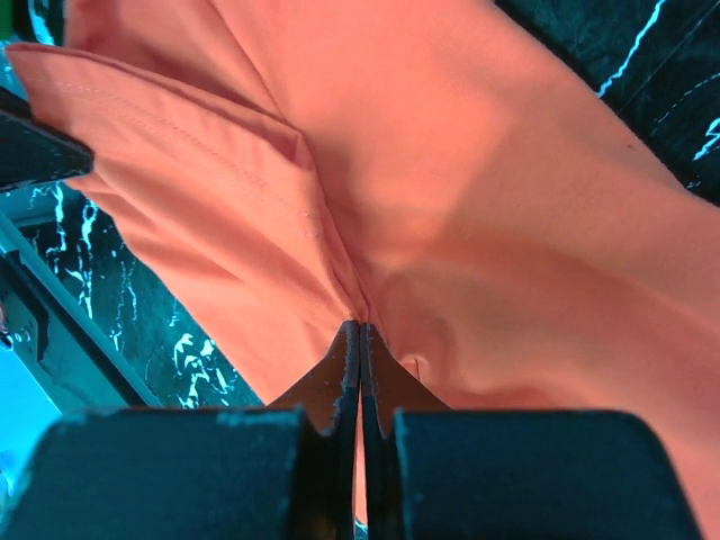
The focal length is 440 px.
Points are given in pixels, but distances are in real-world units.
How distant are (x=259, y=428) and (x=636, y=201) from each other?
120 mm

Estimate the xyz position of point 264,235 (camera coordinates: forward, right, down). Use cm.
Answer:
(18.2, -4.1, -1.6)

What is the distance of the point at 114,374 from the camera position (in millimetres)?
343

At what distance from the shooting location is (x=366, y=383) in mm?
93

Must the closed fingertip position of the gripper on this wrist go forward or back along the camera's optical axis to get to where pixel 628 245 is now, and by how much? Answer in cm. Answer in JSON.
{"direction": "back", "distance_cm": 2.9}

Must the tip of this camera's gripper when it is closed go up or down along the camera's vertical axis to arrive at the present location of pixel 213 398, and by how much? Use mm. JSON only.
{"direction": "down", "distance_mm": 58}

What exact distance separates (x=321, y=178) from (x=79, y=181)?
5.72 inches

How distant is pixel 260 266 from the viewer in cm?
18.8

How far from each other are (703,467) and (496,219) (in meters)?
0.10

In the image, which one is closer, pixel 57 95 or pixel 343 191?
pixel 343 191

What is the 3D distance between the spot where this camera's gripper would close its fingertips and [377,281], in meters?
0.03

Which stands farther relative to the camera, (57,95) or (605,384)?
(57,95)

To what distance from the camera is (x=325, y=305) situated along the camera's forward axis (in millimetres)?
174

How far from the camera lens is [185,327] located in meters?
0.26

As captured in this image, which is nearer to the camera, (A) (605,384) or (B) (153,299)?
(A) (605,384)

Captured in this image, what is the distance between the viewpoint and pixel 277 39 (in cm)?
15.5

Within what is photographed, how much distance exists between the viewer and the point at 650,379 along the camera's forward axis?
0.13 meters

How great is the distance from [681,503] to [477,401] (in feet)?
0.45

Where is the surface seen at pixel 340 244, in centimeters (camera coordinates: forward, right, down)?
(16.7, -0.9, -1.1)

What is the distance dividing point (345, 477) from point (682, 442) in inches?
4.92

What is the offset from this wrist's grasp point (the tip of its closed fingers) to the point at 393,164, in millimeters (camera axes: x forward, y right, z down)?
(1, 12, -57)

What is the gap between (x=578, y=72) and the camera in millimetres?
118

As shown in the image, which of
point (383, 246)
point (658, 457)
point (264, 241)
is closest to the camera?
point (658, 457)

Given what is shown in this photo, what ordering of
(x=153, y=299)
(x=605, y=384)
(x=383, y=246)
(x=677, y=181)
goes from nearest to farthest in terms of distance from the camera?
(x=677, y=181)
(x=605, y=384)
(x=383, y=246)
(x=153, y=299)

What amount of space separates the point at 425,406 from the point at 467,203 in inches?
3.14

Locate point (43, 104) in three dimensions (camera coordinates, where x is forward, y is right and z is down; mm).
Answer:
(194, -143, -76)

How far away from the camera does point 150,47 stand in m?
0.18
